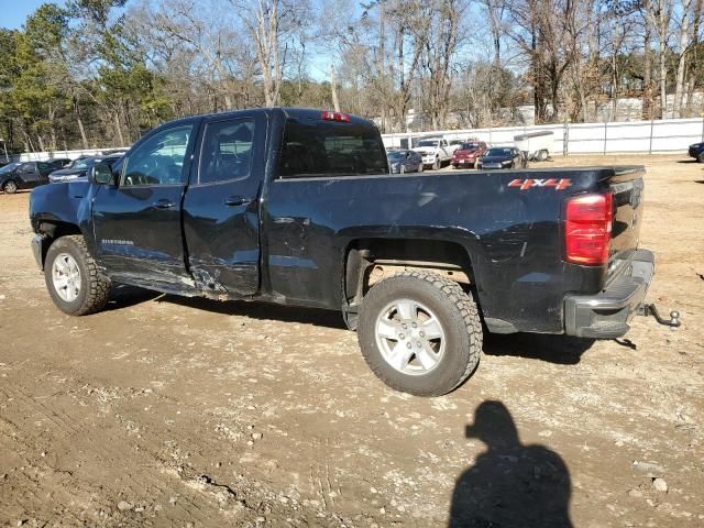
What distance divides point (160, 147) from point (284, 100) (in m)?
57.3

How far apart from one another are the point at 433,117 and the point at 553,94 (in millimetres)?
12765

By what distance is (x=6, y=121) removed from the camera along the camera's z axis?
215ft

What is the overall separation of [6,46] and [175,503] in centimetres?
6706

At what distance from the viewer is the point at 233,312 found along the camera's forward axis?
5.97 m

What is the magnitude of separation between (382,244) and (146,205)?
87.8 inches

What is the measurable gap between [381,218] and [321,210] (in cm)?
47

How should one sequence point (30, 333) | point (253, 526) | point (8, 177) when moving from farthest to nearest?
point (8, 177), point (30, 333), point (253, 526)

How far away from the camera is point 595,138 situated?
126ft

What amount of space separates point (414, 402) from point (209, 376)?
157 cm

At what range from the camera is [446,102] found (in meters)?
61.9

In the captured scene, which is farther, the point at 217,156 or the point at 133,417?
the point at 217,156

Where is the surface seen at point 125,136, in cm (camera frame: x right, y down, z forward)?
(-2520, -1416, 6469)

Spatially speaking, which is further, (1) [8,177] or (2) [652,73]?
(2) [652,73]

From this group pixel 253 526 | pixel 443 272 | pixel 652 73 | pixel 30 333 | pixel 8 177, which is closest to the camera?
pixel 253 526

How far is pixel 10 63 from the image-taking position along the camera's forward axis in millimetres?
55531

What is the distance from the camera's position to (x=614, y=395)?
3840mm

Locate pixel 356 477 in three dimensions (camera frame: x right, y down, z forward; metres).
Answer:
(0.03, 1.11, 3.01)

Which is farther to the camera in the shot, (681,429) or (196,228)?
(196,228)

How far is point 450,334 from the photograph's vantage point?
3.65 m

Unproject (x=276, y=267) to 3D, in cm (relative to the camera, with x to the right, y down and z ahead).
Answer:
(-56, 3, 429)

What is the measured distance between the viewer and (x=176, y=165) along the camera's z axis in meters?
4.94

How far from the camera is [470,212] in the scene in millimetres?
3461
